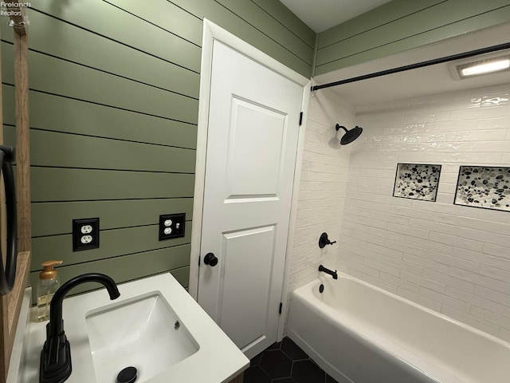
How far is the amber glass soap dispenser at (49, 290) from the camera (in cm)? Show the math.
Endpoints: (52, 260), (42, 321)
Physical size ≈ 21.6 cm
Apparent size = √((52 - 42)² + (321 - 260)²) = 62 px
Focal length ≈ 220 px
Depth = focal length · physical size / apparent size = 220 · 21.6 / 62 = 76.6 cm
